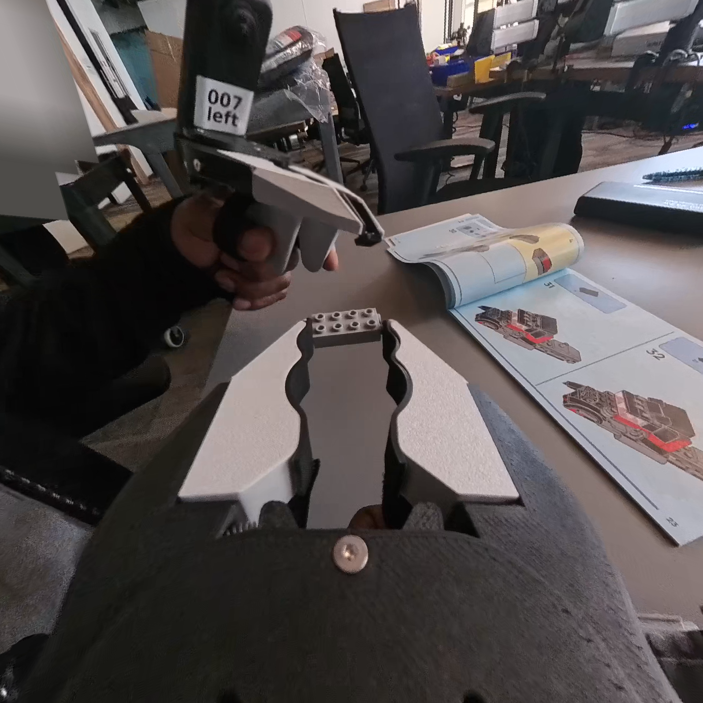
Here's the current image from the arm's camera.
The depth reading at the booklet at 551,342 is 22.5 cm.
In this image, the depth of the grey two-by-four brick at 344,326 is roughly 14.0 cm.
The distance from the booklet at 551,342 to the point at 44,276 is 40.8 cm.
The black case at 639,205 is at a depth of 30.2 cm.
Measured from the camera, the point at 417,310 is 28.1 cm away.
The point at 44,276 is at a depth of 24.1 cm.
